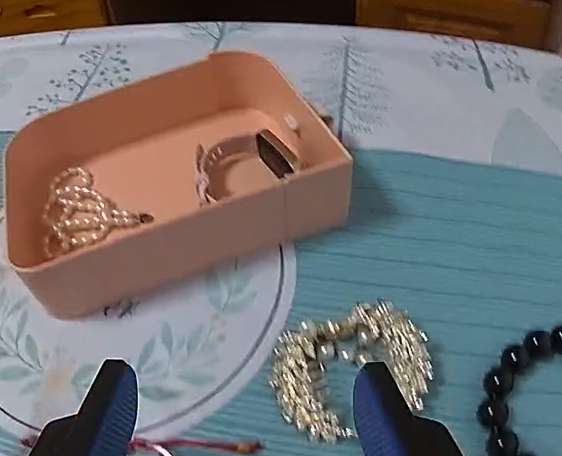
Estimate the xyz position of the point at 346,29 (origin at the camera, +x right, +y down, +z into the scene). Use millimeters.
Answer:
(60, -175, 431)

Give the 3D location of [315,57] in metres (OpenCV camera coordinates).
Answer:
(0.029, -0.138, 0.402)

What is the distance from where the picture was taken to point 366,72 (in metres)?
0.39

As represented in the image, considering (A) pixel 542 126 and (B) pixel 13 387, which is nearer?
(B) pixel 13 387

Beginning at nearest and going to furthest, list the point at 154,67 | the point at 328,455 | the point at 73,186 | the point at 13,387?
1. the point at 328,455
2. the point at 13,387
3. the point at 73,186
4. the point at 154,67

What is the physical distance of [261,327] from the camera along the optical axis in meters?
0.25

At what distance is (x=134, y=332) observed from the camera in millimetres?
248

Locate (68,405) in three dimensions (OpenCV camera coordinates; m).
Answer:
(-0.102, 0.085, 0.224)

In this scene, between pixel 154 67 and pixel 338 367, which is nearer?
pixel 338 367

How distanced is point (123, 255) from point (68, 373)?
6.7 centimetres

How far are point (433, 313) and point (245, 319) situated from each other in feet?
0.31

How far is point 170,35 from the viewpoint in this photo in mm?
440

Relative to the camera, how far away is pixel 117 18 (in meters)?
0.95

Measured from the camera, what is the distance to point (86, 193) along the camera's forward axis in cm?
30.4

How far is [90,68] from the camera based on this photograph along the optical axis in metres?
0.41

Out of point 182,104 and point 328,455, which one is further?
point 182,104

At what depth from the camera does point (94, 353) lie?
0.793 ft

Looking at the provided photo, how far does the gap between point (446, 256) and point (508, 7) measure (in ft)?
2.28

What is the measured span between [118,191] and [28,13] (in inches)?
35.89

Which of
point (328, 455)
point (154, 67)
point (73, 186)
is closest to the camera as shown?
point (328, 455)

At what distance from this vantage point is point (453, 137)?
33.3cm

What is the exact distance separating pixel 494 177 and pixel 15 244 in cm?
28.3
